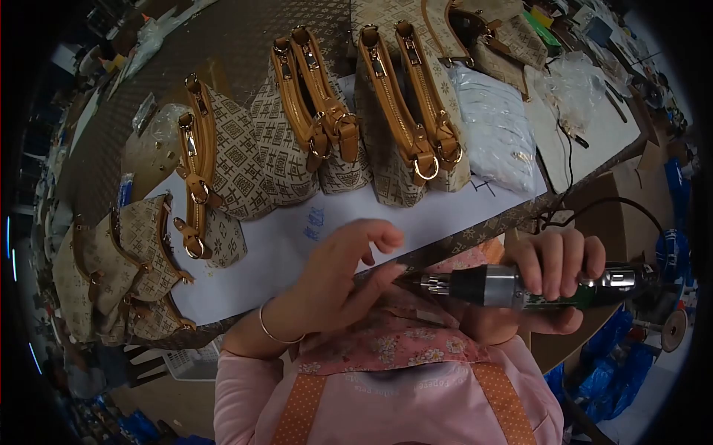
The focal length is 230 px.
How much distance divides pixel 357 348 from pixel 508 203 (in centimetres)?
33.0

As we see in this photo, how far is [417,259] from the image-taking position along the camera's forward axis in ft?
1.126

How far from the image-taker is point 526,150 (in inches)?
11.75

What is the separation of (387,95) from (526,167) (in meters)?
0.259

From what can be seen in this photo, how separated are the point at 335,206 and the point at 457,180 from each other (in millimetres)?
188

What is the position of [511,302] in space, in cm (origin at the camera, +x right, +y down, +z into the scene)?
(11.4, 5.7, 13.7)

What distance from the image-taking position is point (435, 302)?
0.420 meters

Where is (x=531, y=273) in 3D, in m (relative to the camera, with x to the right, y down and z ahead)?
(0.118, 0.032, 0.121)

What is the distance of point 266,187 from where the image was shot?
1.030 ft

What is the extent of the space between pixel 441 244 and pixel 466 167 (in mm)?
123

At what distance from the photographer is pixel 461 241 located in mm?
339

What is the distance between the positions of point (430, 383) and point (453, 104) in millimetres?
364

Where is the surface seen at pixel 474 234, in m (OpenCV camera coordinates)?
(0.187, 0.013, 0.337)

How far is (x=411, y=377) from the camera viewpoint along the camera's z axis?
19.7 cm

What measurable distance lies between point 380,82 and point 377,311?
348mm

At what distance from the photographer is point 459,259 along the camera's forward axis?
0.474 m

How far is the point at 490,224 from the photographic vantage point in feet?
1.098

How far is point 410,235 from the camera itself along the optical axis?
34.1 cm
